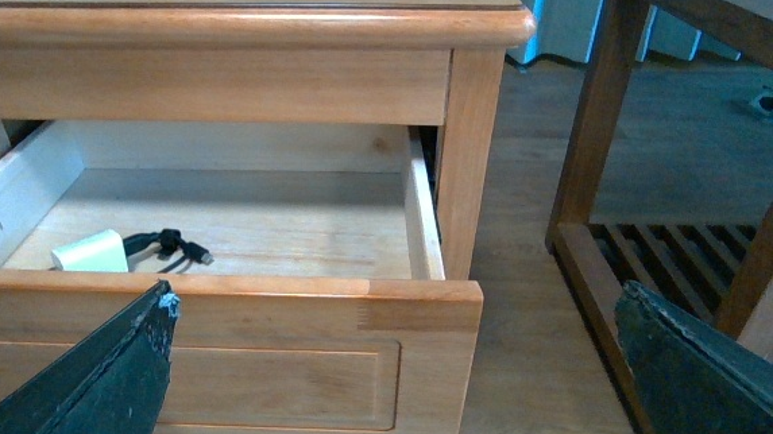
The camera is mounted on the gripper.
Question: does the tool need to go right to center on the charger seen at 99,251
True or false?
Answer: false

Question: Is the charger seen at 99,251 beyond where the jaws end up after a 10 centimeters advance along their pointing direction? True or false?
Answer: true

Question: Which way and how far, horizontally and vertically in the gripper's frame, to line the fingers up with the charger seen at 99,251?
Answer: 18.9 centimeters left and 17.8 centimeters down

